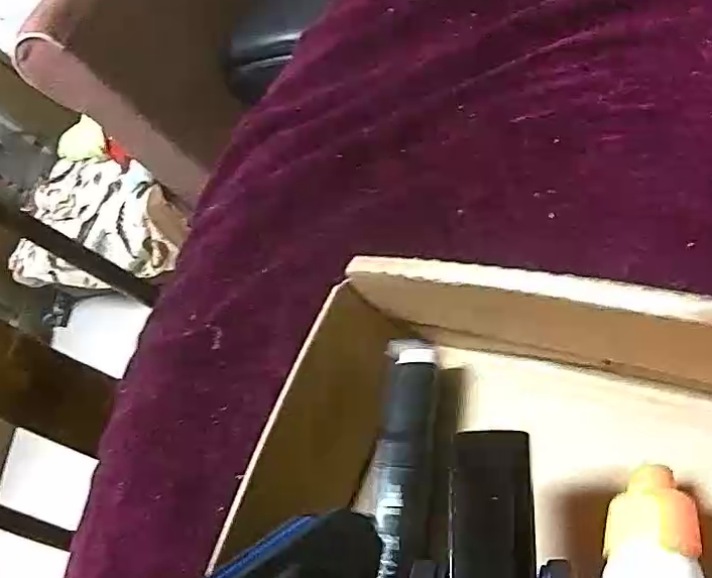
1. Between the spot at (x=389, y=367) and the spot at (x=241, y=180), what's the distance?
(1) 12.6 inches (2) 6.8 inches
2
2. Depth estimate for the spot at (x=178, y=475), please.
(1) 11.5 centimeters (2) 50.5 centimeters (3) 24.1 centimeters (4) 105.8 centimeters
3
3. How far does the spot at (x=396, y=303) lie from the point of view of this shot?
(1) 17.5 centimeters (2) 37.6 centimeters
1
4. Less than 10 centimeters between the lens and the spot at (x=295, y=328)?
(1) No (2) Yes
1
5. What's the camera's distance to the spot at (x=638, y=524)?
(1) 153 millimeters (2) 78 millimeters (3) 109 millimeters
3
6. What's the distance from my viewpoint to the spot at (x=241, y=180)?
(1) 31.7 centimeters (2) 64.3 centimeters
1
